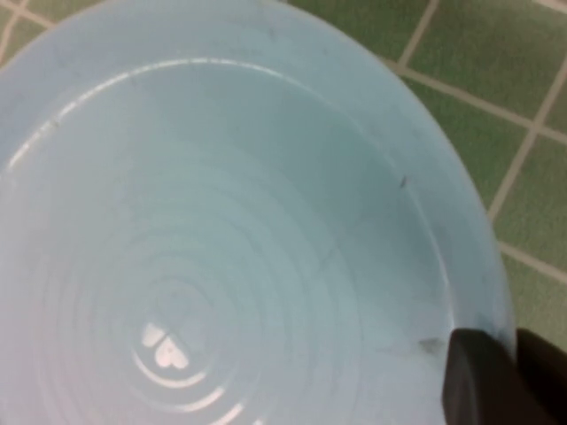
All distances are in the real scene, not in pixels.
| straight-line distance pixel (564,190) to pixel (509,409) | 108 millimeters. |
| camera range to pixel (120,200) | 163 millimeters. |
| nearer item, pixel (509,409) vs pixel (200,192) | Pixel (509,409). |
